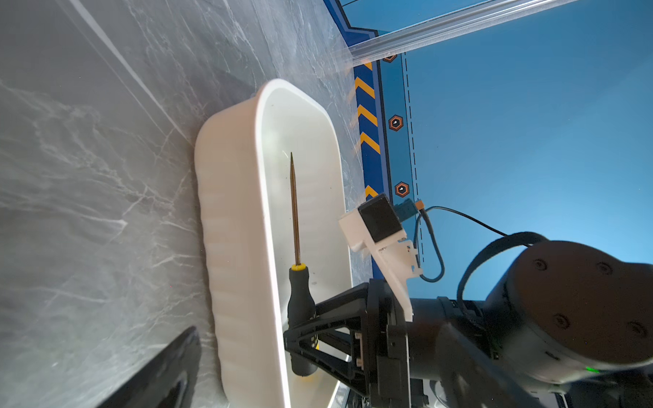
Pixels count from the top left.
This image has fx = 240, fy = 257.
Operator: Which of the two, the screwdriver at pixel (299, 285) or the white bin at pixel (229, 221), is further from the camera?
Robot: The screwdriver
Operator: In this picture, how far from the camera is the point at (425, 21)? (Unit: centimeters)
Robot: 68.5cm
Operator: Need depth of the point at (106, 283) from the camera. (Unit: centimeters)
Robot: 12.0cm
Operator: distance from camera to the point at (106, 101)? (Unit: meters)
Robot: 0.125m
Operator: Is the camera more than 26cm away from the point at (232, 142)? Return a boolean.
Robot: False
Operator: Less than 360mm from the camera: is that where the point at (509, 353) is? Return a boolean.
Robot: True
